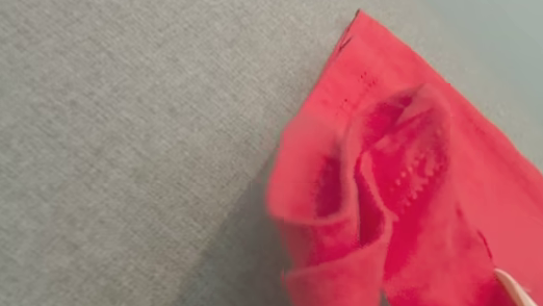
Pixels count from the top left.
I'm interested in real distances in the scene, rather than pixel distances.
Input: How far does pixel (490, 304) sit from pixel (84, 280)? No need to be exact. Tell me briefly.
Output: My estimate is 13 cm.
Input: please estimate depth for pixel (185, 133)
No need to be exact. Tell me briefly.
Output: 17 cm.
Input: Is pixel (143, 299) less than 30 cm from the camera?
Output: Yes.
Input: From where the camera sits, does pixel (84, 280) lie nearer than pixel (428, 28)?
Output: Yes.
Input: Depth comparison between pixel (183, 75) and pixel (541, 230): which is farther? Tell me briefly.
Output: Looks like pixel (541, 230).
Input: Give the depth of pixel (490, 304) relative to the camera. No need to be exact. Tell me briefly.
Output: Close to 17 cm.
